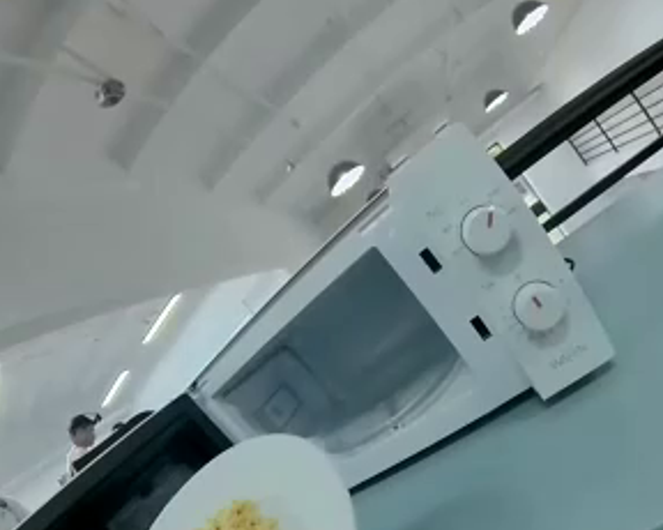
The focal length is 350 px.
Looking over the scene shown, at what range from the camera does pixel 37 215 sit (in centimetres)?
232.7

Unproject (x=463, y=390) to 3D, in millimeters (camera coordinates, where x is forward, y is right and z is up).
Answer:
(335, 141, -125)

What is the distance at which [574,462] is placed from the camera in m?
0.20

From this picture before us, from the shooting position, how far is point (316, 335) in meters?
0.65

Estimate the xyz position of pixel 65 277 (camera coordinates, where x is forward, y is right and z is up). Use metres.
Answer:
(2.202, -1.898, 0.029)

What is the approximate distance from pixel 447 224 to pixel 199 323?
18.125 feet

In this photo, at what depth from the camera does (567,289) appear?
26.2 cm

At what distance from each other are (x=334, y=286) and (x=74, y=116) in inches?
129.57

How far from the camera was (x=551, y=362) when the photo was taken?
270 mm

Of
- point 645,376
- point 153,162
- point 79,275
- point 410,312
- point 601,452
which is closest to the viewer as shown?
point 601,452

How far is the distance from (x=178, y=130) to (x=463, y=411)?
3.98 metres

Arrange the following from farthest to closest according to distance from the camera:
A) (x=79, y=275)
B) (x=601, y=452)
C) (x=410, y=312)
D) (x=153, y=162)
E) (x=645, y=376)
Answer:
(x=153, y=162)
(x=79, y=275)
(x=410, y=312)
(x=645, y=376)
(x=601, y=452)

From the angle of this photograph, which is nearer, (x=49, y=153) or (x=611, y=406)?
(x=611, y=406)

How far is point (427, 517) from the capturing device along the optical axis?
0.25m

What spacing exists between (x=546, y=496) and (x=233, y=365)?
34.4 centimetres

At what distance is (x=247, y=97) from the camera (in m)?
3.87

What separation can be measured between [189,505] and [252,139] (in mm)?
4656

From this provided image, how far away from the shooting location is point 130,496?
0.890 ft

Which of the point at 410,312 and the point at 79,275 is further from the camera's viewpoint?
the point at 79,275

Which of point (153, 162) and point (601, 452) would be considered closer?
point (601, 452)

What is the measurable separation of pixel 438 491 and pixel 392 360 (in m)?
0.34

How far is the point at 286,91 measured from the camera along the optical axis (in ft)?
13.56

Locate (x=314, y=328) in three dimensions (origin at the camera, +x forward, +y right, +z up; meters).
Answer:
(0.643, -0.032, -0.116)
